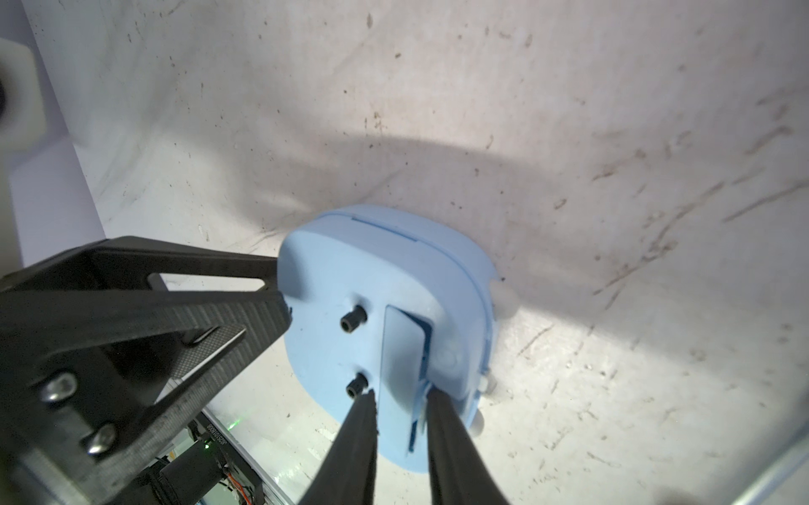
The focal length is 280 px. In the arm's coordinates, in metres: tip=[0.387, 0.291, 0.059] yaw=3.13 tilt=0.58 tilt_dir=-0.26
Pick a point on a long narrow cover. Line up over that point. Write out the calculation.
Long narrow cover: pixel (401, 350)
Going straight down, the gripper lands at: (405, 402)
Gap right in the image ≈ -0.002 m
Gap up in the image ≈ 0.019 m
Image right, in the arm's axes = (cos(yaw), sin(yaw)) = (cos(3.13), sin(3.13)) = (-1.000, 0.012)
Image up, in the arm's axes = (-sin(yaw), cos(yaw)) = (-0.012, -1.000)
Move = gap right × image right + gap up × image up = -0.002 × (-1.000, 0.012) + 0.019 × (-0.012, -1.000) = (0.002, -0.019) m
New position = tip + move = (0.387, 0.291) + (0.002, -0.019) = (0.389, 0.272) m
Distance to move = √(0.002² + (-0.019)²) = 0.019 m
Already lined up (within 0.02 m)? 0.019 < 0.02, so yes
